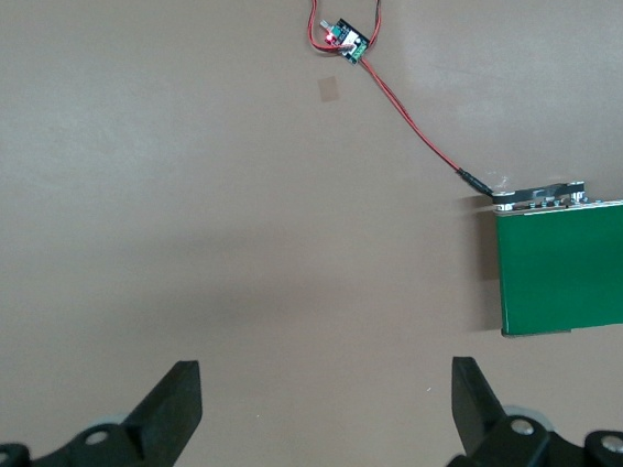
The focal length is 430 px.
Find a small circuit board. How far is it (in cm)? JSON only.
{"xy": [341, 32], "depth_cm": 53.4}
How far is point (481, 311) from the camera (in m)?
0.589
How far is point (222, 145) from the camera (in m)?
0.563
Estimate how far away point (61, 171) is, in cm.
56.9
